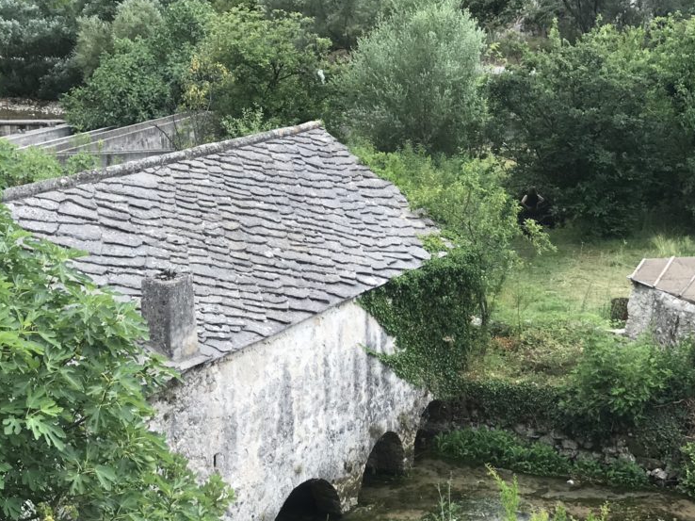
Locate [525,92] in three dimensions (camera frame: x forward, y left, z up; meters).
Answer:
(25.39, -4.65, 4.37)

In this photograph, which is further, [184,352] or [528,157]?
[528,157]

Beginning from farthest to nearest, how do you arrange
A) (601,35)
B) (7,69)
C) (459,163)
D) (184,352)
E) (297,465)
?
(7,69) → (601,35) → (459,163) → (297,465) → (184,352)

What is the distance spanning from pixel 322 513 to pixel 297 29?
1512 cm

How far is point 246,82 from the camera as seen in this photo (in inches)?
997

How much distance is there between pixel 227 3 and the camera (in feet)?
139

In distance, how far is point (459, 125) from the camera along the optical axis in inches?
964

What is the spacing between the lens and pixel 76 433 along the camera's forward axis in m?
6.83

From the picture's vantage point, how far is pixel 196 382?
34.8 feet

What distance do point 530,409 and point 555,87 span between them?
39.5 ft

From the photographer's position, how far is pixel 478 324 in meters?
17.6

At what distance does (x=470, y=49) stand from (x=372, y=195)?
973 cm

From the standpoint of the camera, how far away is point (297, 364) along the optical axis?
484 inches

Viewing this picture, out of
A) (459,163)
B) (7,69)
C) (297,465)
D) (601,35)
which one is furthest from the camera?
(7,69)

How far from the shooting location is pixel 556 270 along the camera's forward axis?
2373 cm

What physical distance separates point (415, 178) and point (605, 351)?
5130 mm

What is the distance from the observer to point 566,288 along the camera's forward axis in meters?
22.1

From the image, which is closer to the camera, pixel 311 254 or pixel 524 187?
pixel 311 254

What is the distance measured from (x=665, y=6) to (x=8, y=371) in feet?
113

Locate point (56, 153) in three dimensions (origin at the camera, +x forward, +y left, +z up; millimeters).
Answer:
(24636, 7518, 2779)

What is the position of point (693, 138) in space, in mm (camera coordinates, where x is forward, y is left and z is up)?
(25330, -8956, 3161)

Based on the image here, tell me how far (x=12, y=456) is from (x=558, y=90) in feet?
69.5

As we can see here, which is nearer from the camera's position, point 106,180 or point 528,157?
point 106,180
